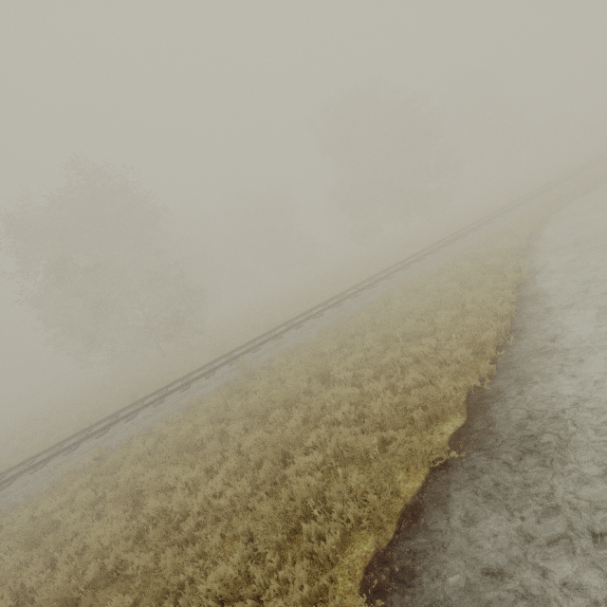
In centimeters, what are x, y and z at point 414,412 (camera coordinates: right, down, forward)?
(236, 230, 641)

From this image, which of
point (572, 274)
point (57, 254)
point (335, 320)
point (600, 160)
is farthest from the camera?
point (600, 160)

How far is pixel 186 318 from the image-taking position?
976 inches

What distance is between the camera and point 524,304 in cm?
929

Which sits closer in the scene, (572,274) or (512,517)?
(512,517)

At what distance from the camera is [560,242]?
13.3 meters

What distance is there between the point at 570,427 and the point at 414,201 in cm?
2970

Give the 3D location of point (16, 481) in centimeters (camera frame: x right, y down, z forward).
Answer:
(-1131, 701, 1197)

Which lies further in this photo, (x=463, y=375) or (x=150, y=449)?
(x=150, y=449)

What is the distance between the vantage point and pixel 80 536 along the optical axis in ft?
23.8

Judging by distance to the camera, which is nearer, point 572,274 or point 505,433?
point 505,433

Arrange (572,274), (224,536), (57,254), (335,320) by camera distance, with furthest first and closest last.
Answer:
(57,254)
(335,320)
(572,274)
(224,536)

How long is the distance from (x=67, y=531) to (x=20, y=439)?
60.2ft

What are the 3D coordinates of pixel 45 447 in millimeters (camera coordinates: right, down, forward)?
(-13292, 7390, 15609)

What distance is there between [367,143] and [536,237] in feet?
87.3

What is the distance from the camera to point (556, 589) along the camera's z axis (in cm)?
330

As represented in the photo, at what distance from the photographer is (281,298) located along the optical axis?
32781 millimetres

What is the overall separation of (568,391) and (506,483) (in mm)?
2468

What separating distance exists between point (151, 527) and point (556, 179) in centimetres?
3339

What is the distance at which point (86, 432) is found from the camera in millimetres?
14023

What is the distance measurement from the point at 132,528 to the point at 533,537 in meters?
7.52

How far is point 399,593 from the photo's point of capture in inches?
149

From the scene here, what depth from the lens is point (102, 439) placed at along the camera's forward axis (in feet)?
40.9
